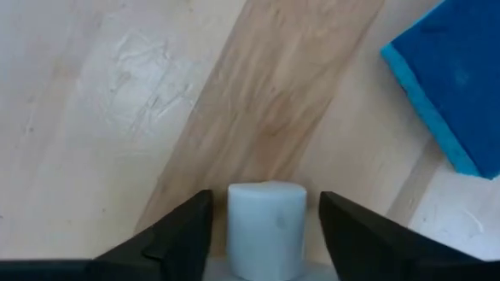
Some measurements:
lateral gap to the white cap at (x=266, y=231)	Left: 0.003 m.
